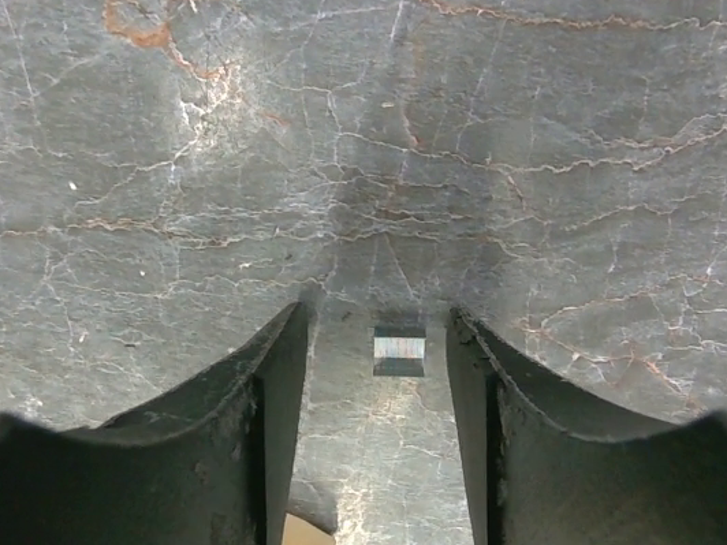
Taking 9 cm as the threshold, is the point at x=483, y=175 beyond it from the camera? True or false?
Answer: True.
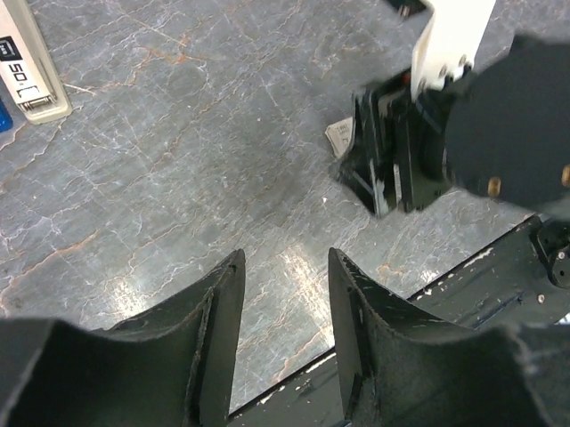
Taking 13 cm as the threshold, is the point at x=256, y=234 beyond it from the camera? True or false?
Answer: True.
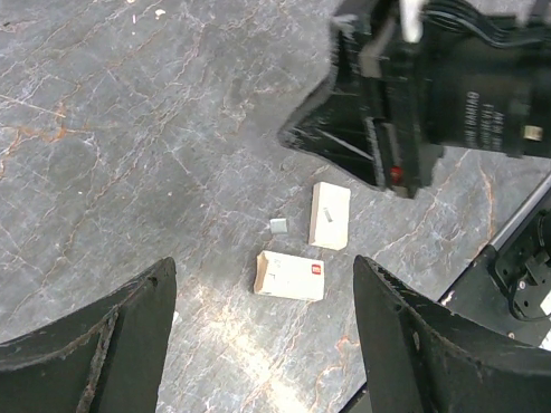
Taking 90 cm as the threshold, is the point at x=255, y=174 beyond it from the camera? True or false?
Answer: False.
